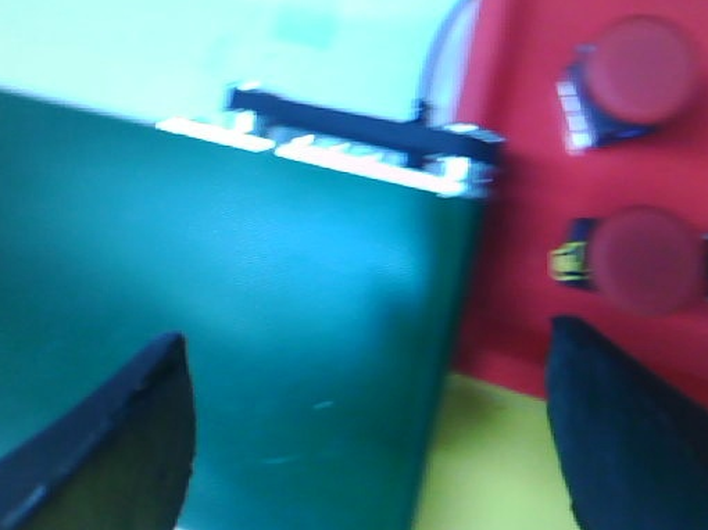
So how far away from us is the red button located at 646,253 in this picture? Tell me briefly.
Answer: Close to 23.2 cm.
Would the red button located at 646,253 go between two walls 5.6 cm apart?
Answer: Yes.
